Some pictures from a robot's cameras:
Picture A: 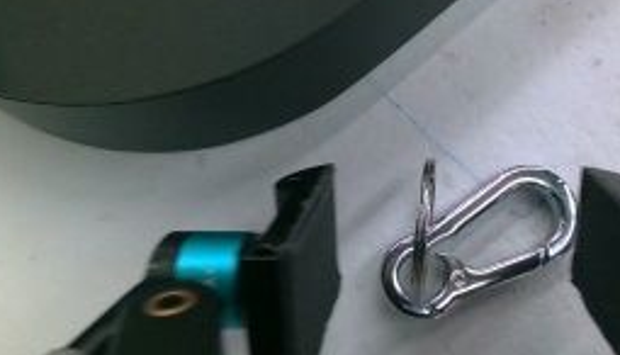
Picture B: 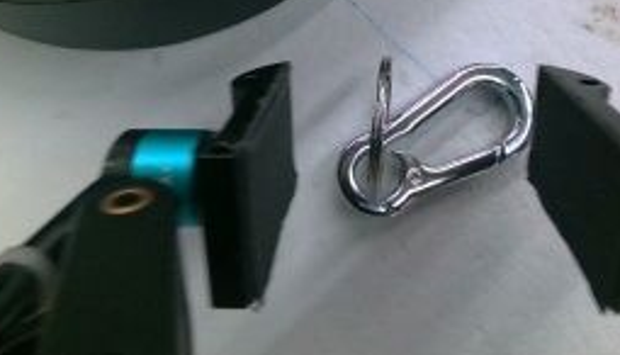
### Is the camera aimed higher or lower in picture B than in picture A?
Lower

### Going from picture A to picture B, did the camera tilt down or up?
Down

